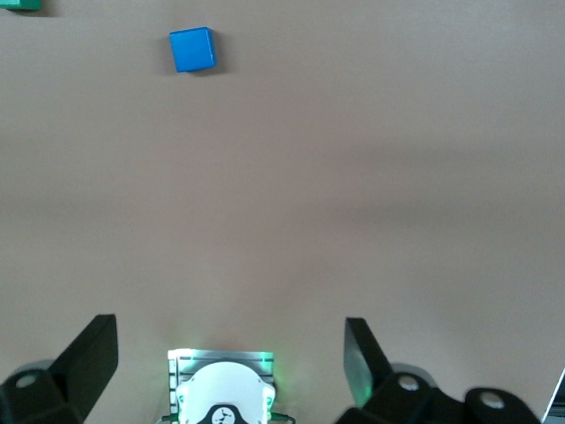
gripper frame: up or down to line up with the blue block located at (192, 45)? up
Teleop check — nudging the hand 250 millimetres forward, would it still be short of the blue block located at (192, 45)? yes
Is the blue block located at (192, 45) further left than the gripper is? yes
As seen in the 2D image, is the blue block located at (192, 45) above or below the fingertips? above
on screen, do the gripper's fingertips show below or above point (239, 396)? above
